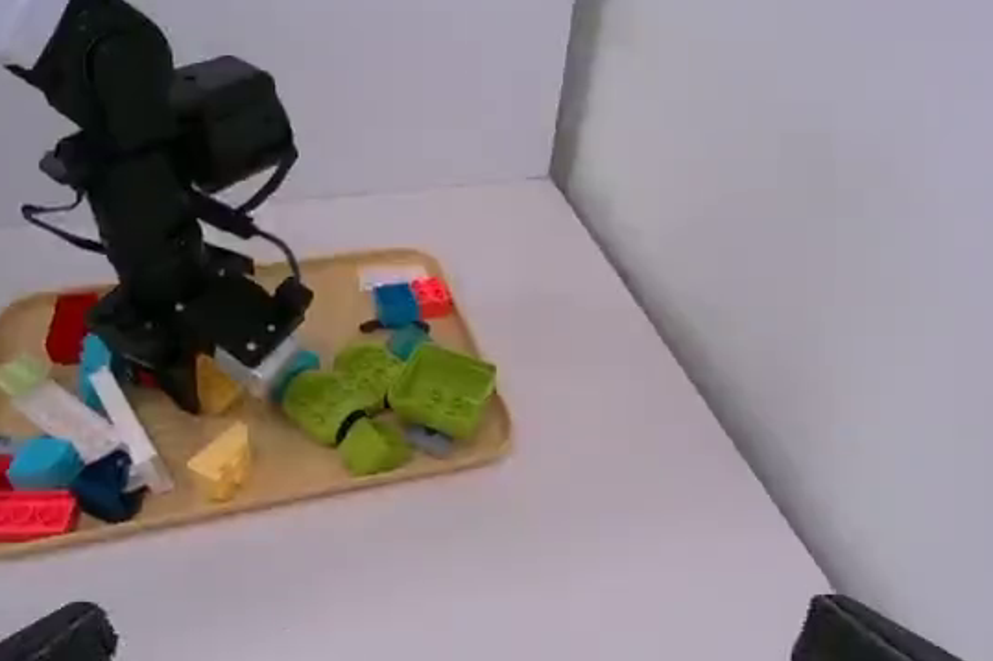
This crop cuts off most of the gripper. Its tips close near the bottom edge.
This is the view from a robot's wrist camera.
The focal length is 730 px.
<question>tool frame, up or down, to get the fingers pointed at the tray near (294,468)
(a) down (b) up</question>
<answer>(a)</answer>
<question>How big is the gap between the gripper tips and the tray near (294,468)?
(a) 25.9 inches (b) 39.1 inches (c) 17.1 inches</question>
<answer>(c)</answer>
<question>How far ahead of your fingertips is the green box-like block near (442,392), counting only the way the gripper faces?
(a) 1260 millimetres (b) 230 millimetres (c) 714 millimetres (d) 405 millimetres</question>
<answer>(d)</answer>
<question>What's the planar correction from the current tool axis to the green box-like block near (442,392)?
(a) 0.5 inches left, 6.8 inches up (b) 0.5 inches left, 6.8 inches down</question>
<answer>(b)</answer>
